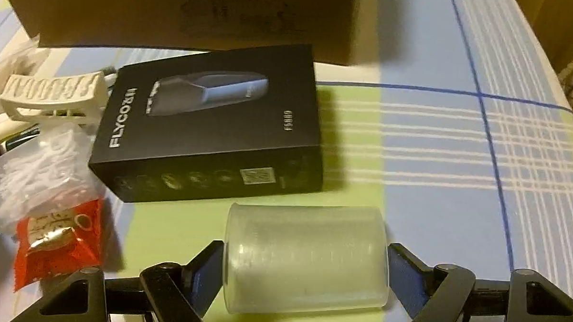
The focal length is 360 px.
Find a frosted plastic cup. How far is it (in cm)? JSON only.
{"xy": [306, 259], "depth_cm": 13.1}
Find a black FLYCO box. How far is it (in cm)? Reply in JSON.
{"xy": [217, 125], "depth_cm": 17.5}
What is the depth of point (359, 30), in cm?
27.3
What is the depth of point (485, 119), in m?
0.23
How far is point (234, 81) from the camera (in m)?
0.19
